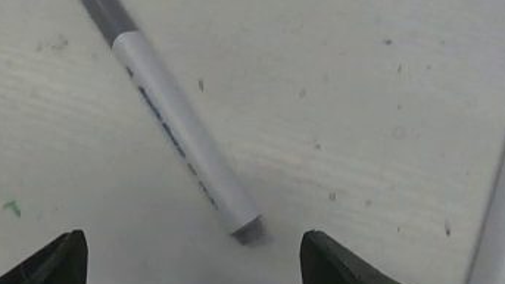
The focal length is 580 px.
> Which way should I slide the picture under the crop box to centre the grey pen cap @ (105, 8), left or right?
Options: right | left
right
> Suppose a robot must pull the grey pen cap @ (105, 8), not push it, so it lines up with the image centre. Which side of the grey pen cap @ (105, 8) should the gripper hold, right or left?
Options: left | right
right
